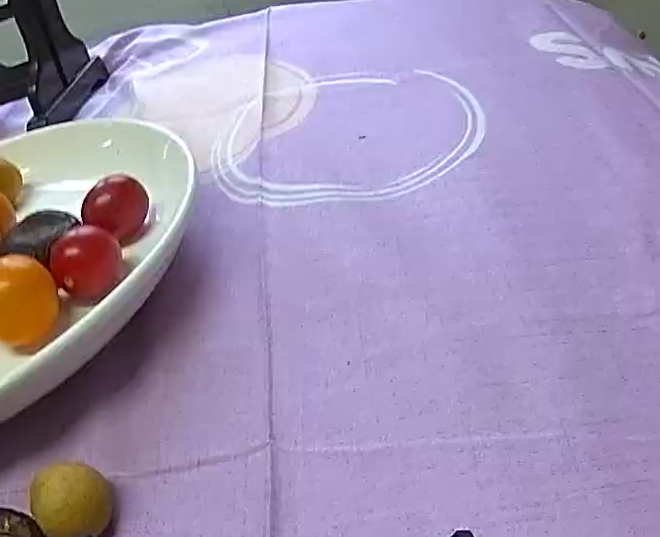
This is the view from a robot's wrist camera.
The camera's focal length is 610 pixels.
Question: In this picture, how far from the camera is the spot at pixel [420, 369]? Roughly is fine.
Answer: 19 centimeters

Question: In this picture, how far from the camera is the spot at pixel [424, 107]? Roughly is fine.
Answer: 34 centimeters

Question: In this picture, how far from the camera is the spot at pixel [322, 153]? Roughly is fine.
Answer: 31 centimeters

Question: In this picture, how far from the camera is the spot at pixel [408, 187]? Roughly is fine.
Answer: 28 centimeters

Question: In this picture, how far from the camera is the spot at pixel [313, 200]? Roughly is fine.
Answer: 28 centimeters

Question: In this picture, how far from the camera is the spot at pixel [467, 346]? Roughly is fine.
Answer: 20 centimeters

